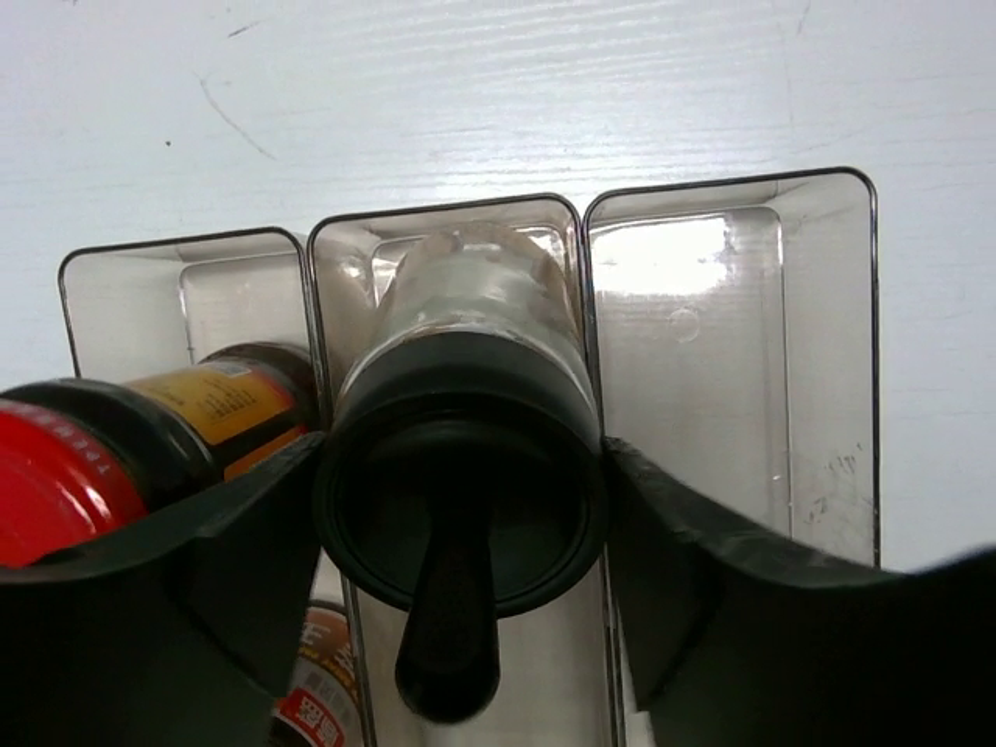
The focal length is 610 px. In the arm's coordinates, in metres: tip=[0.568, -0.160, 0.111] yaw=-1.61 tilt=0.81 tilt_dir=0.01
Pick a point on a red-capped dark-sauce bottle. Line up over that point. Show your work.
Red-capped dark-sauce bottle: pixel (63, 484)
Where the gripper would land: (464, 448)
Offset right in the image: about -0.067 m
Offset up in the image: about 0.001 m
Image right, in the arm's axes = (cos(yaw), sin(yaw)) = (cos(-1.61), sin(-1.61)) = (-0.039, -0.999)
Image up, in the arm's axes = (-sin(yaw), cos(yaw)) = (0.999, -0.039)
Move = offset right * image right + offset up * image up = -0.067 * (-0.039, -0.999) + 0.001 * (0.999, -0.039) = (0.004, 0.067) m
Goal = tip + move = (0.568, -0.160) + (0.004, 0.067) = (0.572, -0.093) m
Distance to move = sqrt(0.004^2 + 0.067^2) = 0.067 m
Lined up before moving (within 0.02 m)? 0.067 >= 0.02, so no
